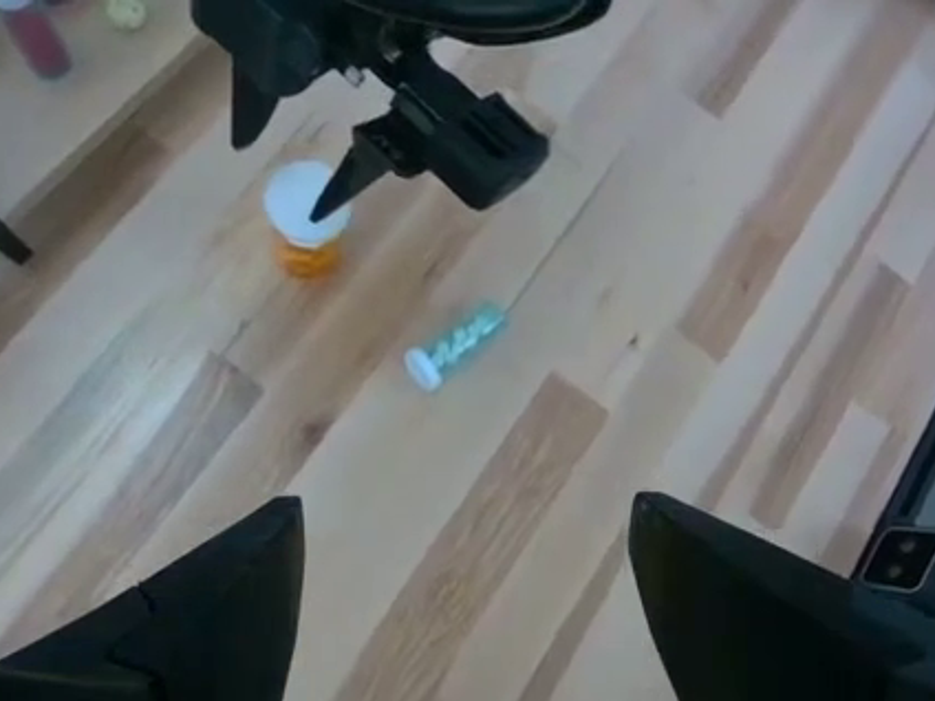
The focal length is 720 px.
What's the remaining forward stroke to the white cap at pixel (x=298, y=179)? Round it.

12 in

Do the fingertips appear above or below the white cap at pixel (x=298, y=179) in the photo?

Below

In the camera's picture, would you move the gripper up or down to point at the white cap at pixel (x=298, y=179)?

Up

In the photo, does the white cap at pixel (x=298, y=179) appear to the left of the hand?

Yes

